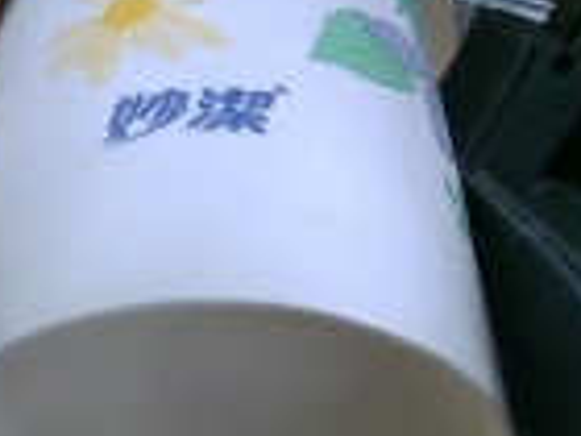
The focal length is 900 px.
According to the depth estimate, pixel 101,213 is 76 mm from the camera.
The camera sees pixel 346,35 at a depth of 93 mm.
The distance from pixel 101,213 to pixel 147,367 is 17 mm.
